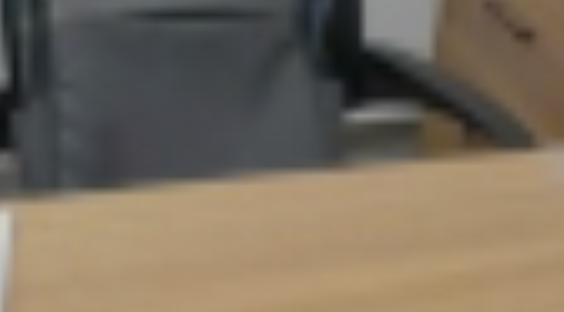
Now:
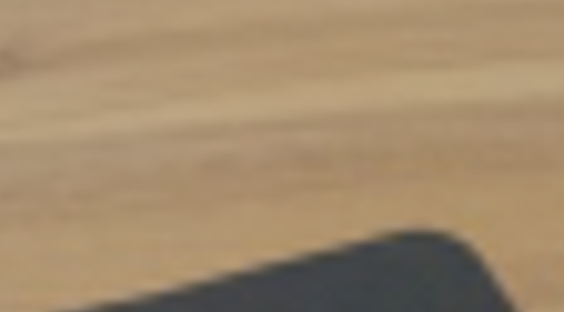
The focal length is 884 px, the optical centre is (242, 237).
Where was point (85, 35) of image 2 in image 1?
out of view
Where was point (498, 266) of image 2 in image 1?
out of view
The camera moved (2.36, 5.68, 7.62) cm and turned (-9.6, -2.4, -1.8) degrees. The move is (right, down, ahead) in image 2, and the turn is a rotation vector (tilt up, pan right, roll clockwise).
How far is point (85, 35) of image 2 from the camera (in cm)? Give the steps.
Same point in image 1: out of view, so can't triangulate
Depth ≈ 37.5 cm
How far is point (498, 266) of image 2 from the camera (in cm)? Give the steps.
Same point in image 1: out of view, so can't triangulate
Depth ≈ 28.9 cm
